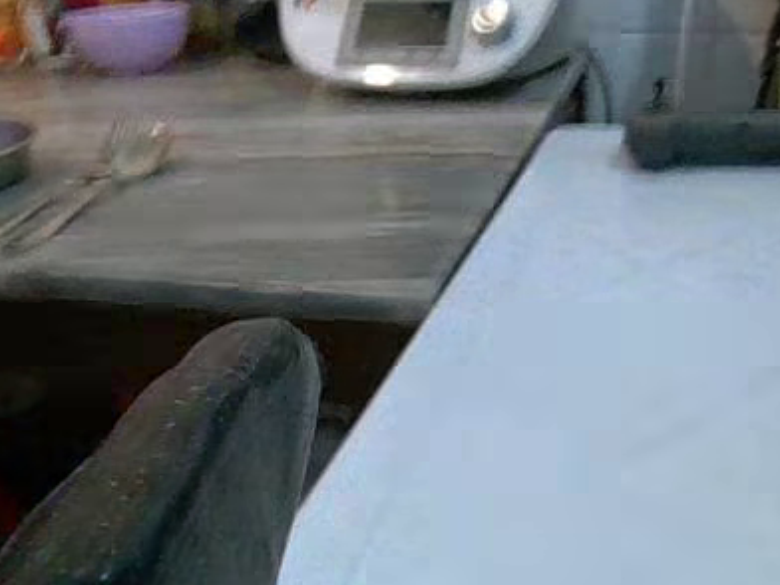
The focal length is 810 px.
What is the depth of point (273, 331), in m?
0.090
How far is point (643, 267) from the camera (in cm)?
41.6
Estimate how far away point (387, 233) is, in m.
0.464
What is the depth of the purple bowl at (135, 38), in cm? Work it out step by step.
Physical span ≈ 12.7 cm
Edge pixels: (69, 43), (186, 35)
Span in pixels = sqrt((186 - 69)^2 + (43 - 35)^2) = 117 px
Depth = focal length * physical span / span in pixels = 810 * 12.7 / 117 = 87.9 cm
